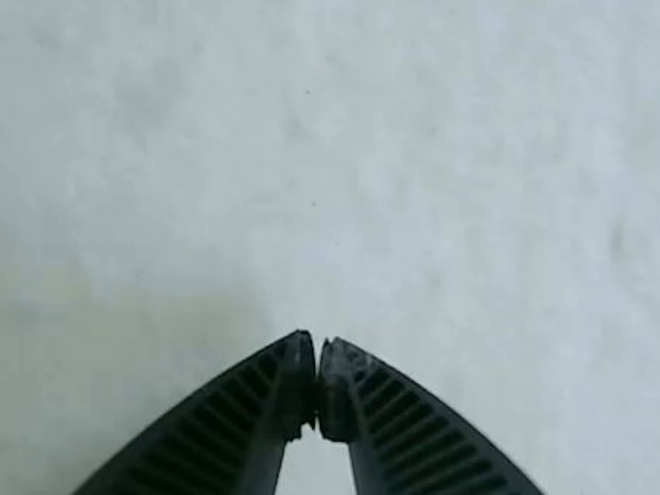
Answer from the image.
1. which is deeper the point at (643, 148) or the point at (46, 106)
the point at (643, 148)
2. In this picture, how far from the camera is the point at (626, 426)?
roughly 0.182 metres
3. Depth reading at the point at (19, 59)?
roughly 0.162 metres
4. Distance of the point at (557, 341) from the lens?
roughly 0.180 metres
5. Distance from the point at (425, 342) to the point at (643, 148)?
roughly 0.088 metres
